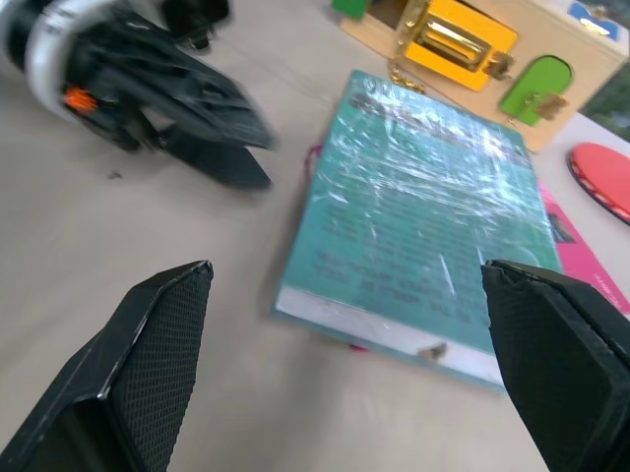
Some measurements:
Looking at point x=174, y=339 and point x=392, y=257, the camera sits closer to point x=174, y=339.
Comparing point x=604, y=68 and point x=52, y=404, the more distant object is point x=604, y=68.
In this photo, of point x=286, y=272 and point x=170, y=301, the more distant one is point x=286, y=272.
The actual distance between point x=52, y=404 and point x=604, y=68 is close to 46 cm.
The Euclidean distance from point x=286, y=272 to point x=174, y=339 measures 10 cm.
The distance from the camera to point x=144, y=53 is 17 cm.
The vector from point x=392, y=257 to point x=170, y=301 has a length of 14 cm.
